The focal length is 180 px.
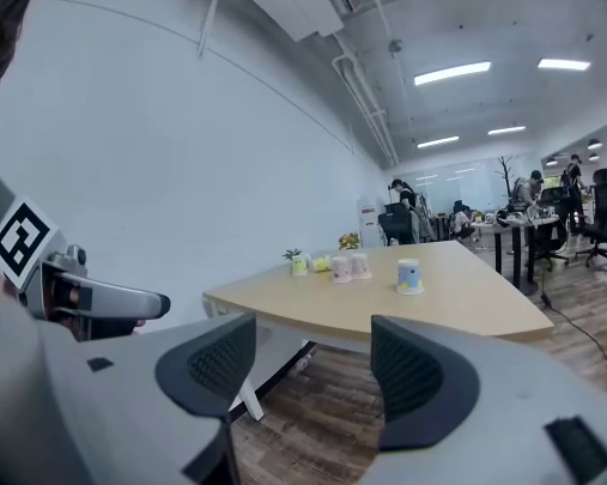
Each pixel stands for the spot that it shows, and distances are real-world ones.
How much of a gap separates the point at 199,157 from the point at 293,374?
4.781ft

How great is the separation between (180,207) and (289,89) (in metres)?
1.608

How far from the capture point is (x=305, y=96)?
5.594ft

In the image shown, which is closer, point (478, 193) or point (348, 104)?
point (348, 104)

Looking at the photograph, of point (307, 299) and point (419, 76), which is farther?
point (419, 76)

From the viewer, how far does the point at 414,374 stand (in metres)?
0.056

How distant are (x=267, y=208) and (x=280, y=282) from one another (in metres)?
0.555

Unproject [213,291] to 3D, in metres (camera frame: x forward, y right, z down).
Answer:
(0.708, -0.374, 0.209)

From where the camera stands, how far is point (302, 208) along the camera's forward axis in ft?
4.767

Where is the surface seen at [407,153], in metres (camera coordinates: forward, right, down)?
(4.816, 3.335, -2.795)

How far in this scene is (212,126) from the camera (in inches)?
31.97

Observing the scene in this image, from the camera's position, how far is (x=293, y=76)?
4.981 feet

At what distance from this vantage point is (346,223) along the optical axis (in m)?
2.252

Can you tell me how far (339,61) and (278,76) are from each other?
100.8 cm

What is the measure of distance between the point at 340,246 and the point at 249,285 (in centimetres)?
50.3

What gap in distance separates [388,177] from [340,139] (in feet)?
11.792

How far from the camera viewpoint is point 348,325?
357mm

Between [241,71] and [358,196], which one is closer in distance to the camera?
[241,71]

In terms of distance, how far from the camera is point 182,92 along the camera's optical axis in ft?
2.121

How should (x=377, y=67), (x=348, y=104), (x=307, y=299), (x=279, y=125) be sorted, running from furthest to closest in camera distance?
(x=348, y=104) > (x=377, y=67) > (x=279, y=125) > (x=307, y=299)

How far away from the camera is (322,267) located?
0.805 m

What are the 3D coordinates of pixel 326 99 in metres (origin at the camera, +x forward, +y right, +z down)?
(2.216, 0.328, -2.137)

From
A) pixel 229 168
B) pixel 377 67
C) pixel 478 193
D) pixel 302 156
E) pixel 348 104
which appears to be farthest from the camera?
pixel 478 193
